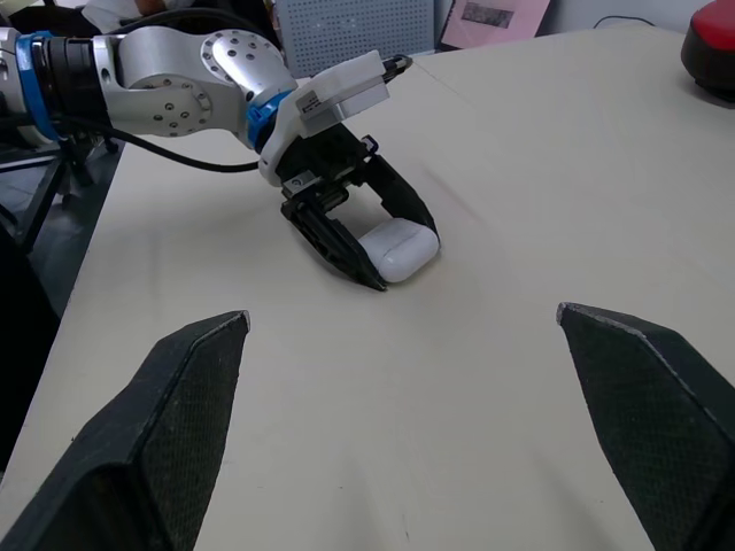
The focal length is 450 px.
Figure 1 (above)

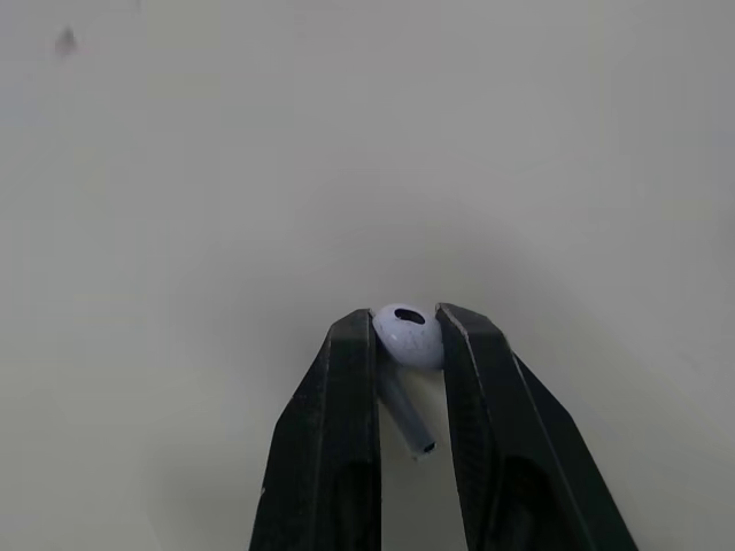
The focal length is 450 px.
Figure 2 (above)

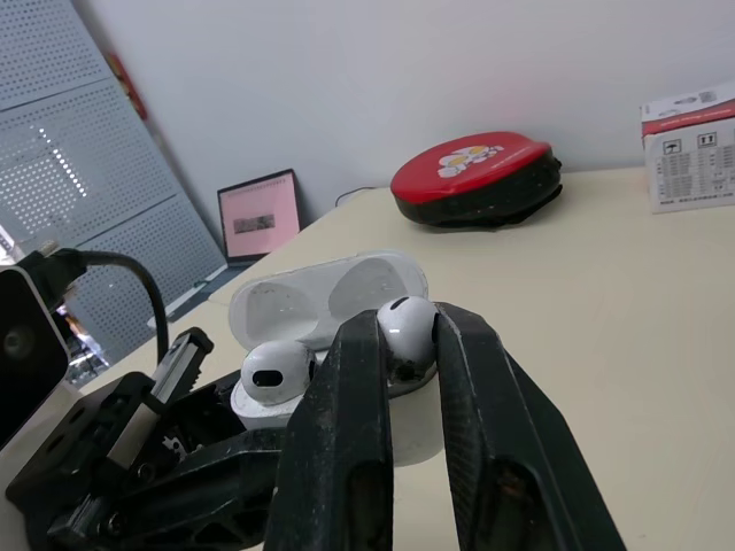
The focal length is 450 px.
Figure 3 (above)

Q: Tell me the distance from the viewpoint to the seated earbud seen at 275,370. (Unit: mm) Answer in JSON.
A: {"estimate_mm": 117}
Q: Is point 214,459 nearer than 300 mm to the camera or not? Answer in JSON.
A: {"estimate": true}
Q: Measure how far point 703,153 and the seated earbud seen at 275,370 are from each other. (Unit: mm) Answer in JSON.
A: {"estimate_mm": 532}
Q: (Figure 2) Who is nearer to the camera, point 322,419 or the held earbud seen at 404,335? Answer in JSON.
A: {"estimate": "point 322,419"}
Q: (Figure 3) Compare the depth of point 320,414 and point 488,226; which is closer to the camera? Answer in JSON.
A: {"estimate": "point 320,414"}
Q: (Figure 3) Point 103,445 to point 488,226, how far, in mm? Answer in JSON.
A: {"estimate_mm": 576}
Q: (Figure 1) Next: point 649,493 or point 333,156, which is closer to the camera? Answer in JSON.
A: {"estimate": "point 649,493"}
